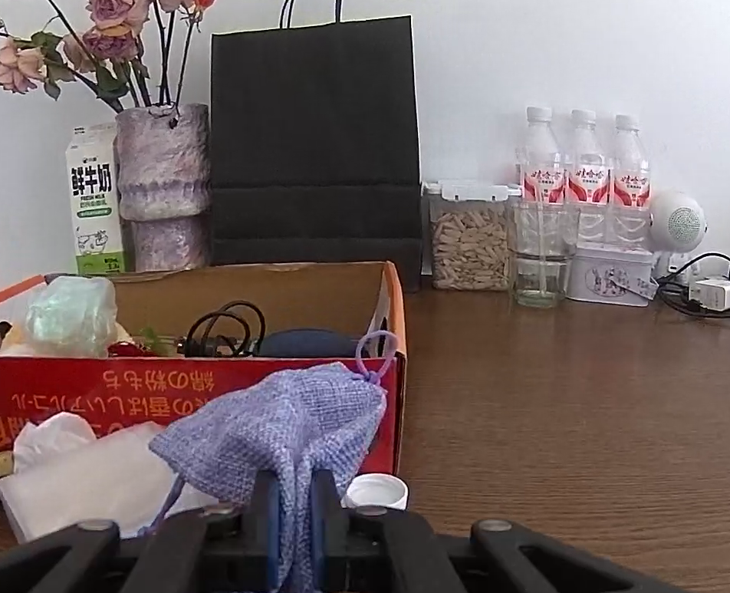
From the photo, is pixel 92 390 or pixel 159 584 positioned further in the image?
pixel 92 390

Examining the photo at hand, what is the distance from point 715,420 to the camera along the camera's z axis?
337mm

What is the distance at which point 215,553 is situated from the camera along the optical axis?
3.25 inches

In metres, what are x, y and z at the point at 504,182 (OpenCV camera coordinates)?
(0.190, -0.154, 0.744)

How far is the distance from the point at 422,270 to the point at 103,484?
0.513 meters

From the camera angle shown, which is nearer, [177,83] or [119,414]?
[119,414]

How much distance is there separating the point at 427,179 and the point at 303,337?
46.0 cm

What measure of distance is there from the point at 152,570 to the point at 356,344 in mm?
278

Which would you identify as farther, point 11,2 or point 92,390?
point 11,2

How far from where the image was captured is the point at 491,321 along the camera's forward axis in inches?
22.19

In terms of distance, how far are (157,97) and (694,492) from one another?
2.285ft

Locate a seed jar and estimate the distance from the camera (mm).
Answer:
(469, 240), 662 mm

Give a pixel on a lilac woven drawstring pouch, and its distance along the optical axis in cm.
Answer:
(285, 424), 15.8 cm

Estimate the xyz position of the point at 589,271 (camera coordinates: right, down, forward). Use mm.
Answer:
(260, -32, 624)

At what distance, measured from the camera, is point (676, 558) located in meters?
0.210

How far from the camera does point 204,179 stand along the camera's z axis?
2.311 ft

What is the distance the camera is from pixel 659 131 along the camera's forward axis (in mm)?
699

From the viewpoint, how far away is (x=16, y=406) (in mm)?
268

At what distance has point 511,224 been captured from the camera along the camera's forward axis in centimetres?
63.7
